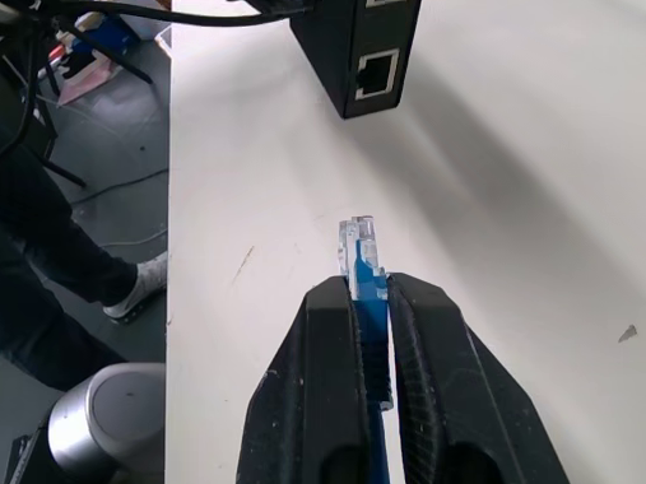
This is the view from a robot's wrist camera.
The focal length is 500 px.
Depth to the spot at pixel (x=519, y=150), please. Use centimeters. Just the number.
21.4

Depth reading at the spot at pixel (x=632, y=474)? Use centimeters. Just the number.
13.7

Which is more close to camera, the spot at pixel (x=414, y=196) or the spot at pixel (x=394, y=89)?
spot at pixel (x=394, y=89)

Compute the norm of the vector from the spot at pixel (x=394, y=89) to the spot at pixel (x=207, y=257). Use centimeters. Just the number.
14.1

